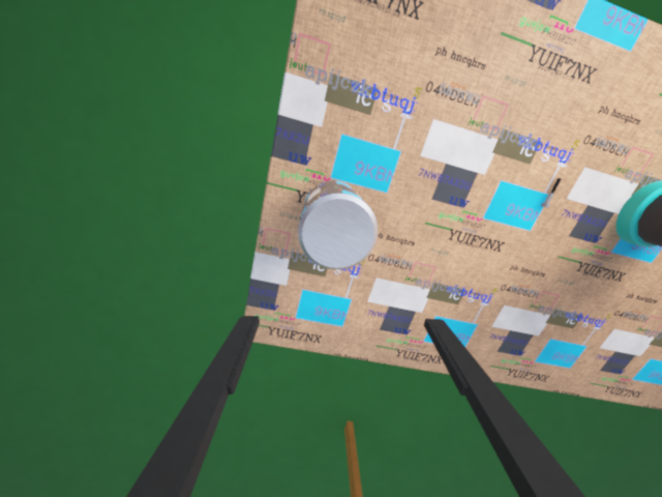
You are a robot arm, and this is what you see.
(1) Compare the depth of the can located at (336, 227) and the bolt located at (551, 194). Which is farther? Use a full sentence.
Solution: Between the can located at (336, 227) and the bolt located at (551, 194), the more distant from the lens is the bolt.
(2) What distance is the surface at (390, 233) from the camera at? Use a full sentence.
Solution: By my estimate, the surface at (390, 233) is 13.6 inches from the camera.
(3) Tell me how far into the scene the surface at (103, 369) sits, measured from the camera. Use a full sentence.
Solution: Measured from the camera, the surface at (103, 369) is 61.2 inches away.
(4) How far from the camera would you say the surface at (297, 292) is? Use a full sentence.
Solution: Looking through the camera, the surface at (297, 292) is about 14.7 inches away.
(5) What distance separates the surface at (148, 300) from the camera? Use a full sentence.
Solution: The surface at (148, 300) has a depth from the camera of 55.1 inches.
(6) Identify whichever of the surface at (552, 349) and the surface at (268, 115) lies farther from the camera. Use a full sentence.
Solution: Between the surface at (552, 349) and the surface at (268, 115), the greater distance from the camera belongs to the surface at (268, 115).
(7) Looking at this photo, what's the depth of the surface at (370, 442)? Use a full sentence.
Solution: The picture puts the surface at (370, 442) at a depth of 76.4 inches.
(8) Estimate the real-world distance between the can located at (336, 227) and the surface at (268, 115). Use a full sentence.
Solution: The 3D distance between the can located at (336, 227) and the surface at (268, 115) comes to 42.5 inches.
